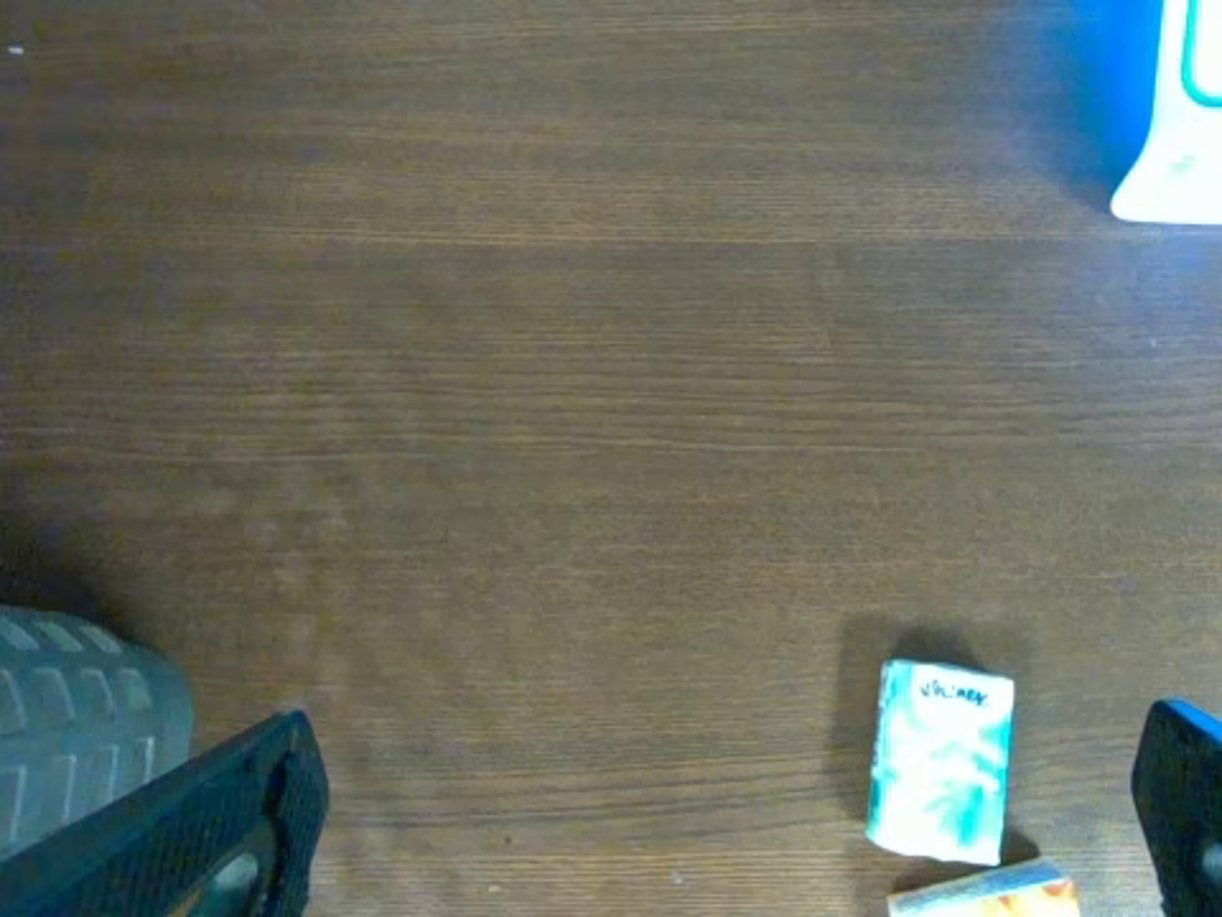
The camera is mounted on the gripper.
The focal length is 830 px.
Depth to the green packet at (940,767), please. It's about 13.4 inches away.
Grasp planning: width of the green packet at (940,767)? Approximately 2.2 inches.
